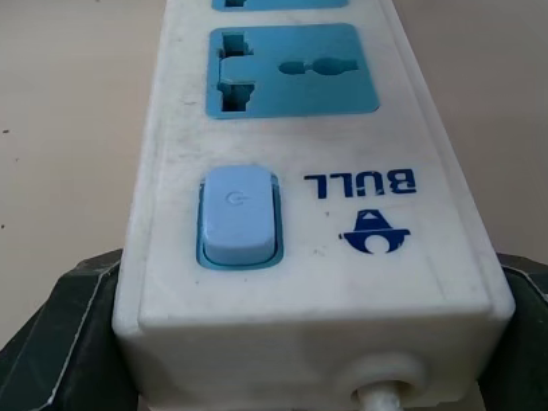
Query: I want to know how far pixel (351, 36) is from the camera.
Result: 0.115 m or so.
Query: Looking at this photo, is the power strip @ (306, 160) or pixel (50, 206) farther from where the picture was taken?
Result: My answer is pixel (50, 206).
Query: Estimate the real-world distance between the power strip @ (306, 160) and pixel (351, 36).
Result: 0.040 m
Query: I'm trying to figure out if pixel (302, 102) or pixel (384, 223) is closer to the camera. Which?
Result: Pixel (384, 223) is closest.
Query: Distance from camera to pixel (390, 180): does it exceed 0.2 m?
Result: no
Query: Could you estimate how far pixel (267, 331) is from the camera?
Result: Looks like 0.071 m.
